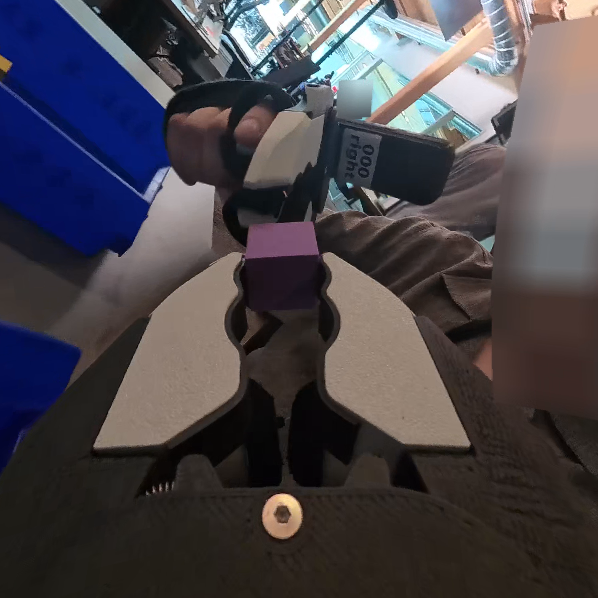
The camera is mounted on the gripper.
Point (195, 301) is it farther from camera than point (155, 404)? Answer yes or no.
Yes.

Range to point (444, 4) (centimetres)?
357.5 cm.

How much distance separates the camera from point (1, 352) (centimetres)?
15.8 cm.

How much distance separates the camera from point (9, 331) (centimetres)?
15.2 cm.

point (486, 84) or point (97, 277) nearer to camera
Point (97, 277).

